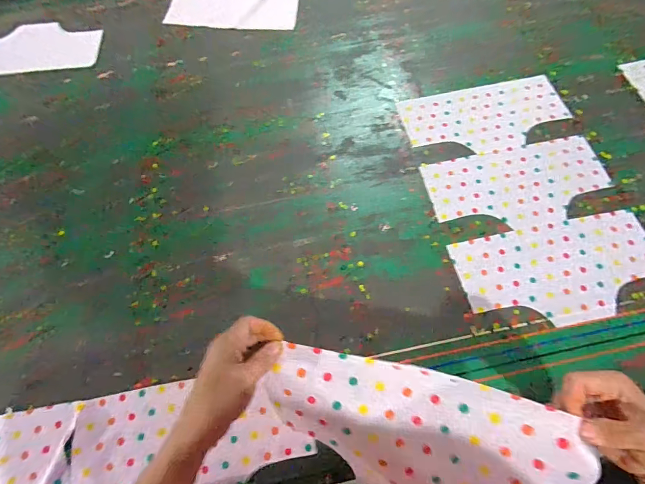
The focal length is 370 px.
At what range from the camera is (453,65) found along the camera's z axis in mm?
809

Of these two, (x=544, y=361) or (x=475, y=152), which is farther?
(x=475, y=152)

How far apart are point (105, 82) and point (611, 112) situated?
1.089 m

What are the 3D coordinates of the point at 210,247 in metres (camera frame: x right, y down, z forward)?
(-0.193, 0.010, 0.644)

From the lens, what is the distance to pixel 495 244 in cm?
62.3

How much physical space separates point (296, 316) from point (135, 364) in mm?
252

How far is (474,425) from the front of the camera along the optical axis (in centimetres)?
37.1

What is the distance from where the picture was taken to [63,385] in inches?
22.33

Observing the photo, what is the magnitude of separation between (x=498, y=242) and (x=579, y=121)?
332 mm

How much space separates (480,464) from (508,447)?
3.4 cm

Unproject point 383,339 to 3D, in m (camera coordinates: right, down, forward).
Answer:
(0.093, 0.149, 0.568)

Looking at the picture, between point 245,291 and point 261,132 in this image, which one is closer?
point 245,291

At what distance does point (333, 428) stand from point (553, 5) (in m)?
1.028

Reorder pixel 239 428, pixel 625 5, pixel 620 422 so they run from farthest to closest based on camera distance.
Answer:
pixel 625 5 > pixel 239 428 > pixel 620 422

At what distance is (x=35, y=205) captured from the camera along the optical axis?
745 millimetres

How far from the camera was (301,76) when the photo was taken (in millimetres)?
827

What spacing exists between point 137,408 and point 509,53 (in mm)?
977

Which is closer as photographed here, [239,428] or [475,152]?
[239,428]

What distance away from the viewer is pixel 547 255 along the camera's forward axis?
0.612m

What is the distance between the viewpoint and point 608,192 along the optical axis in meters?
0.656

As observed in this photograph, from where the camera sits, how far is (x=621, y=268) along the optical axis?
592 millimetres

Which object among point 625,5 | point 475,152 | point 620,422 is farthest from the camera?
point 625,5

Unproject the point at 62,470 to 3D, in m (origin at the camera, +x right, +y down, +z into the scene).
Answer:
(-0.346, 0.304, 0.503)
